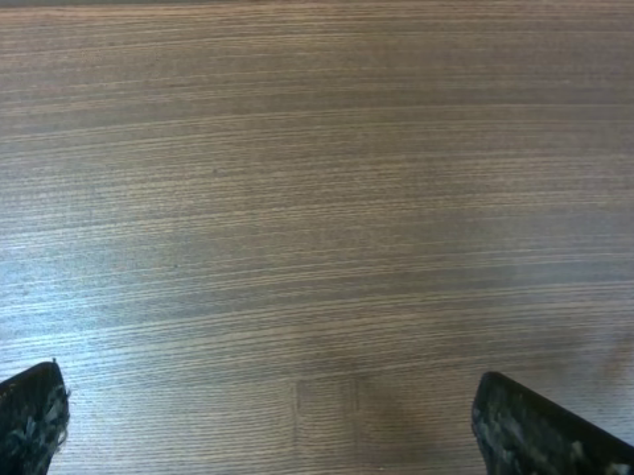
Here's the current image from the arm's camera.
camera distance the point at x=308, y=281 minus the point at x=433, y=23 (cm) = -6
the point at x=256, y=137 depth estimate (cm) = 30
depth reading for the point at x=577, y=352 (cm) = 29
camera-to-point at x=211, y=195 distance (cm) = 29
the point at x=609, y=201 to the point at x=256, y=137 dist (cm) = 25
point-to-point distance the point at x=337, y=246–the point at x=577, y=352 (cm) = 17
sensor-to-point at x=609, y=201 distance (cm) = 32
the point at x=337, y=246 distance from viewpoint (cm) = 29
